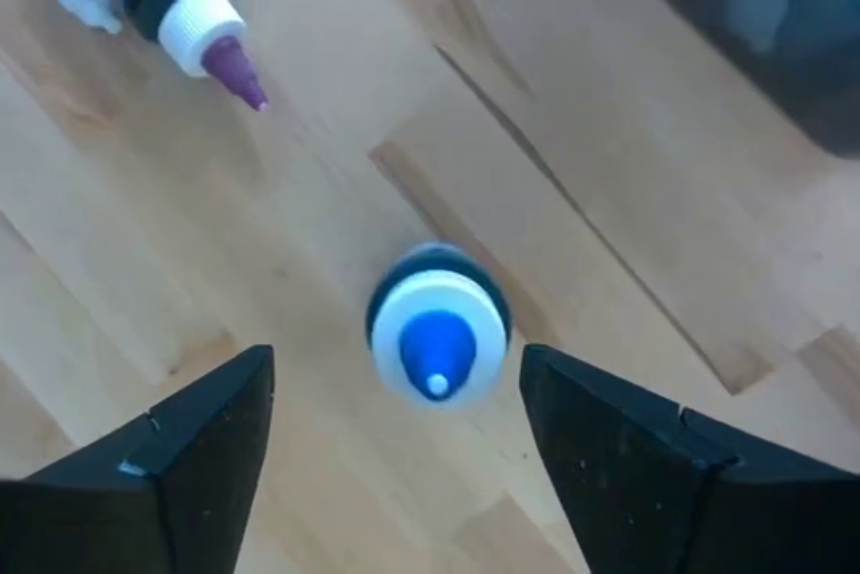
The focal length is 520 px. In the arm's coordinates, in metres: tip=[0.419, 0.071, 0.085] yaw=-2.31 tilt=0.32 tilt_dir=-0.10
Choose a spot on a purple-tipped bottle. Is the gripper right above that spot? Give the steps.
Purple-tipped bottle: pixel (196, 31)
Going straight down, the gripper lands at: (435, 309)
Error right in the picture ≈ -0.078 m
Error up in the picture ≈ 0.095 m
Picture right, in the arm's axes = (cos(yaw), sin(yaw)) = (cos(-2.31), sin(-2.31)) = (-0.674, -0.739)
Picture up, in the arm's axes = (-sin(yaw), cos(yaw)) = (0.739, -0.674)
Move = error right × picture right + error up × picture up = -0.078 × (-0.674, -0.739) + 0.095 × (0.739, -0.674) = (0.123, -0.006) m
New position = tip + move = (0.419, 0.071) + (0.123, -0.006) = (0.542, 0.065) m
Distance to move = √(0.123² + (-0.006)²) = 0.123 m
Lined up (within 0.02 m)? 0.123 ≥ 0.02, so no
